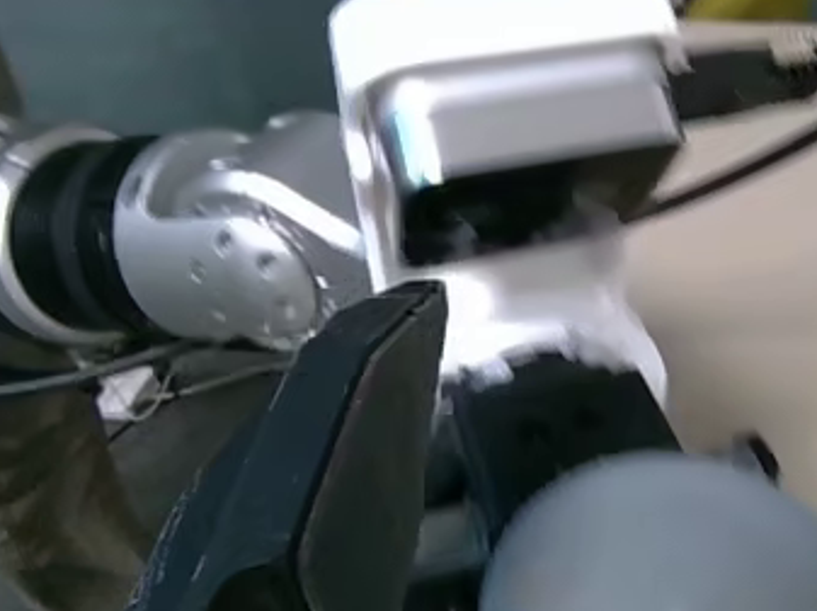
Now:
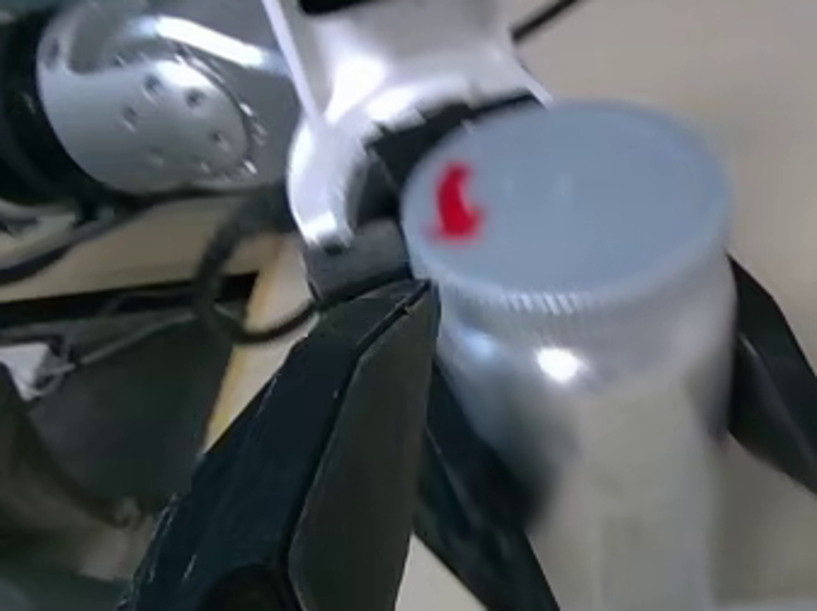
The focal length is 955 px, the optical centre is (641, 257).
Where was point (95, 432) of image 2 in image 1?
[177, 467]
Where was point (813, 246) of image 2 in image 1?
out of view
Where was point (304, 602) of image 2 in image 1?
on the gripper
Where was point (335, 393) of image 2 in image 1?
on the gripper
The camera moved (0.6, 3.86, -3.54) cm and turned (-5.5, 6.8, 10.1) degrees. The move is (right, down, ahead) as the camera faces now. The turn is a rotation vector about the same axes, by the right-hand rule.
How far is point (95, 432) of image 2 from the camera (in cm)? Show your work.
Same point in image 1: (177, 467)
Lens distortion: small
Corrected for the turn = (177, 467) rotated by (5.5, -6.8, -10.1) degrees = (79, 475)
Shift in y = 475 − 432 = 43 px
Pixels from centre = 475 − 257 = 218 px
Depth = (focal length × move down − pixels from centre × move ahead) ÷ shift = (955 × 3.86 − 218 × (-3.54)) ÷ 43 = (3686.3 − (-771.72)) ÷ 43 = 4458.02 ÷ 43 = 103.7 cm
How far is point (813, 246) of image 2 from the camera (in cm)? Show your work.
Same point in image 1: out of view, so can't triangulate
Estimated depth ≈ 40.5 cm
